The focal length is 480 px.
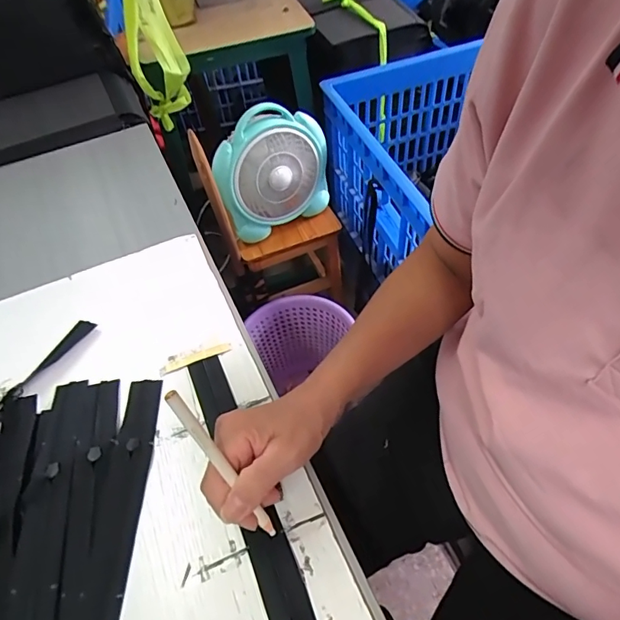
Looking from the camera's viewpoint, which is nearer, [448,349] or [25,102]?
[448,349]

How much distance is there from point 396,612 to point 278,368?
1.881 feet

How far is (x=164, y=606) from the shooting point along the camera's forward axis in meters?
0.339

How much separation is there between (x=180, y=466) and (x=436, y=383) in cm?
25.5

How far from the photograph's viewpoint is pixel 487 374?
342 millimetres

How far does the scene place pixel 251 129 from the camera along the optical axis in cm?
86.2

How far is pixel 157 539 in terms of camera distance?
365 millimetres

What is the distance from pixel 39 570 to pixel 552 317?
38.7 centimetres

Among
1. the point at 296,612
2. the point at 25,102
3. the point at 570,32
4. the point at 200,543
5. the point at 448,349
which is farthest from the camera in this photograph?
the point at 25,102

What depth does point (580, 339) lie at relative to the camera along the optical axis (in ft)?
0.831

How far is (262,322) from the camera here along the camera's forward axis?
3.539 feet

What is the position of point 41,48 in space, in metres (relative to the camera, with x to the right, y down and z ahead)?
(-0.405, -0.394, 0.719)

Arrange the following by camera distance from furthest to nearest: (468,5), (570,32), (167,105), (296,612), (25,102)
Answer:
(468,5)
(167,105)
(25,102)
(296,612)
(570,32)

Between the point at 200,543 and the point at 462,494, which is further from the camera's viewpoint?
the point at 462,494

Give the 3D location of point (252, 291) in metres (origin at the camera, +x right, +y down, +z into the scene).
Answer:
(-0.126, -0.041, 1.055)

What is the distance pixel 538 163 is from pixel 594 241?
49mm

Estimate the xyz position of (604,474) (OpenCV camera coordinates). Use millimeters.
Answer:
(162, 90, 262)

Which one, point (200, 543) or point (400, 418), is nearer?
point (200, 543)

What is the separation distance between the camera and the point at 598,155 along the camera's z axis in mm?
226

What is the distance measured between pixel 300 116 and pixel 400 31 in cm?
41.4

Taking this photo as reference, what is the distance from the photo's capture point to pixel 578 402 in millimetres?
267

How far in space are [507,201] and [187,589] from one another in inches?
13.42

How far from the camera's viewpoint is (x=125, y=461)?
400 millimetres
